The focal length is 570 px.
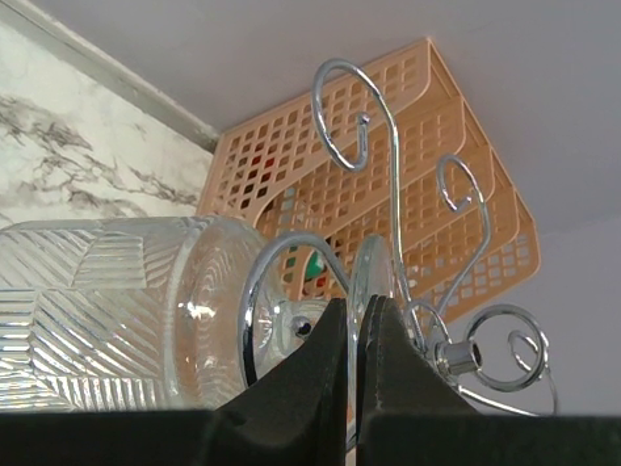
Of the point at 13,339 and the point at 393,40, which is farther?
the point at 393,40

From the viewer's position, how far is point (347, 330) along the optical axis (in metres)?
0.117

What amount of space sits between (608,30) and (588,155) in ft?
0.796

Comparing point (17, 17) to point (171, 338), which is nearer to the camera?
point (171, 338)

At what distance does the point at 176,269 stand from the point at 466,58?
510 millimetres

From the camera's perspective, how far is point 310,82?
0.623 meters

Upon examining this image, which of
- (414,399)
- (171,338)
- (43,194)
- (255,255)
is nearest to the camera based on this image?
(414,399)

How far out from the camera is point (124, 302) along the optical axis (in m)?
0.152

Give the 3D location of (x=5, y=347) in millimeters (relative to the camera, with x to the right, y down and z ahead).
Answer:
(-77, 29, 155)

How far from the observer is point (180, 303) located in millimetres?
149

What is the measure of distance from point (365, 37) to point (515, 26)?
0.489 feet

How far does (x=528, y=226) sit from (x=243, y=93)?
0.405m

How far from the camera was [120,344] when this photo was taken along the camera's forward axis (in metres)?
0.148

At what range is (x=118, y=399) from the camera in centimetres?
14.9

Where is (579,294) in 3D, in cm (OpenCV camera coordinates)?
(45.0, 10.3, 89.9)

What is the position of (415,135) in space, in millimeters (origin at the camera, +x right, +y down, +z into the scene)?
(115, -105, 607)

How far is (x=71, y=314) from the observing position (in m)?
0.153

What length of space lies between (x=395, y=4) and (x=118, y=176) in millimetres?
303

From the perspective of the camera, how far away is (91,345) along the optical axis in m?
0.149

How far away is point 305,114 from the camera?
61.1 centimetres

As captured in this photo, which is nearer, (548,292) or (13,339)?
(13,339)

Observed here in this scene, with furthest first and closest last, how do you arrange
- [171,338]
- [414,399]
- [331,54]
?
[331,54] → [171,338] → [414,399]

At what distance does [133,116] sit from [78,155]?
88 millimetres
